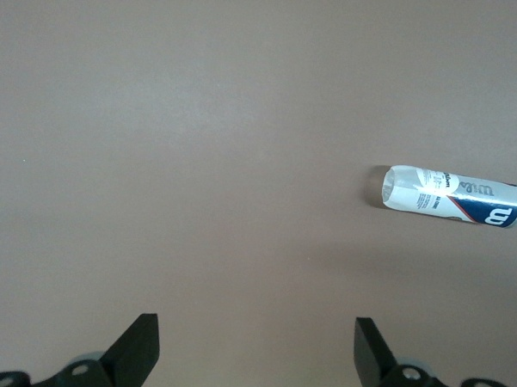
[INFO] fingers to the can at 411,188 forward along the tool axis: 371 mm
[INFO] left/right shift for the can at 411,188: 222 mm to the right
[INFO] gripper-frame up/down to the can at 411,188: 64 mm up
